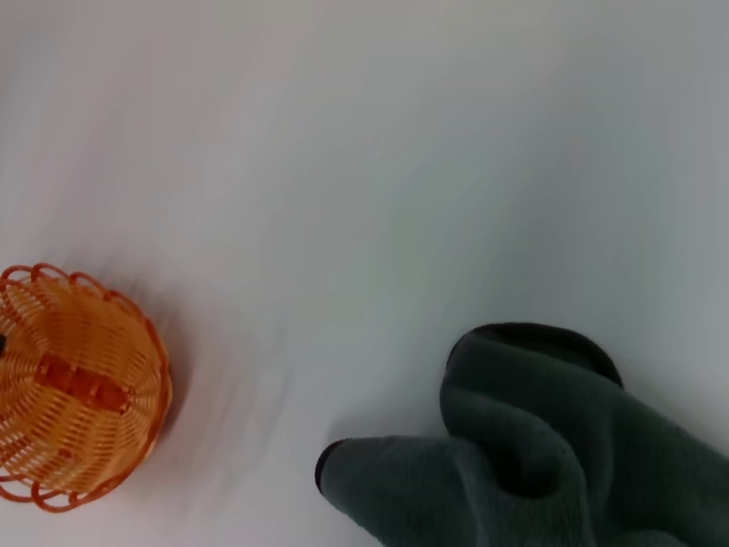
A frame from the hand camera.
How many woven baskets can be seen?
Just one.
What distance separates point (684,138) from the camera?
The camera sees point (684,138) at a depth of 34.6 cm.
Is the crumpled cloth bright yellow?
No, it's dark green-grey.
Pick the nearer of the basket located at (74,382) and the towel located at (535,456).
Depth-wise, of the basket located at (74,382) and the towel located at (535,456), the nearer is the towel.
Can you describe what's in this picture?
An orange woven basket sits at the left of a plain pale surface, with a crumpled dark green-grey cloth at the lower right.
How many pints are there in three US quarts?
Three US quarts is six US pints.
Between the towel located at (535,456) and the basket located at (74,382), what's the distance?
The estimated distance from the basket located at (74,382) to the towel located at (535,456) is 25.5 cm.
